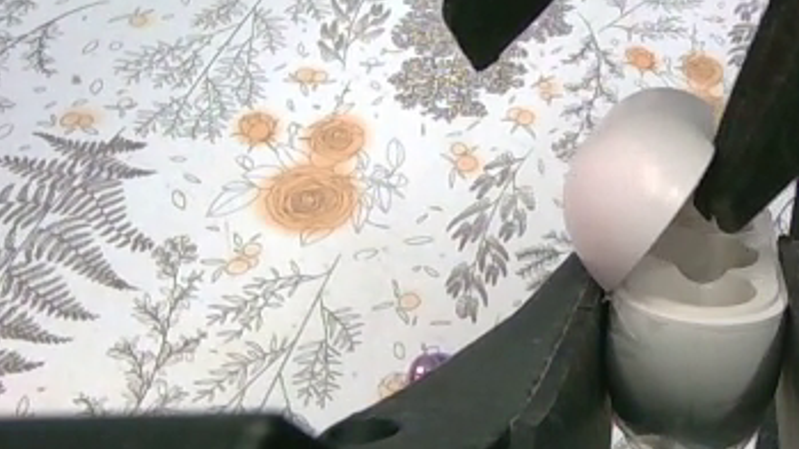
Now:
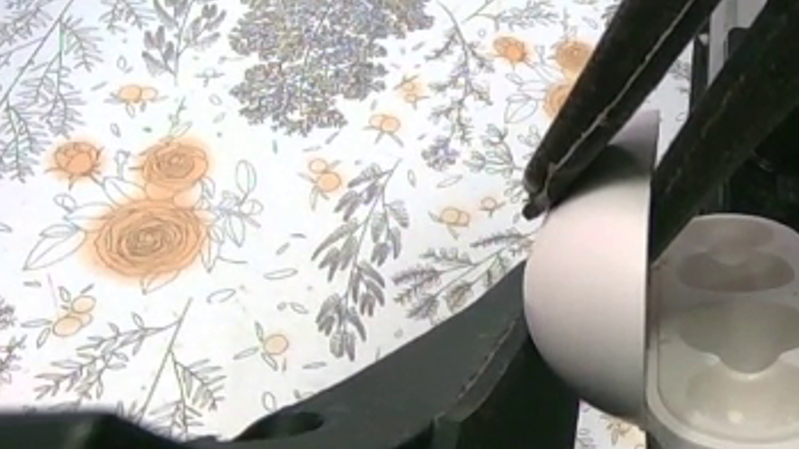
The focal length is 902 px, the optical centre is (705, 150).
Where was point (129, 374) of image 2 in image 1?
[283, 313]
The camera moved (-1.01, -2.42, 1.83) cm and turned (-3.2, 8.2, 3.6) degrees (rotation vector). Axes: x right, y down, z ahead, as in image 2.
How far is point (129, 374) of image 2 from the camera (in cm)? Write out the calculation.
Same point in image 1: (283, 313)
Lens distortion: too large to triangulate
Depth: about 34.5 cm
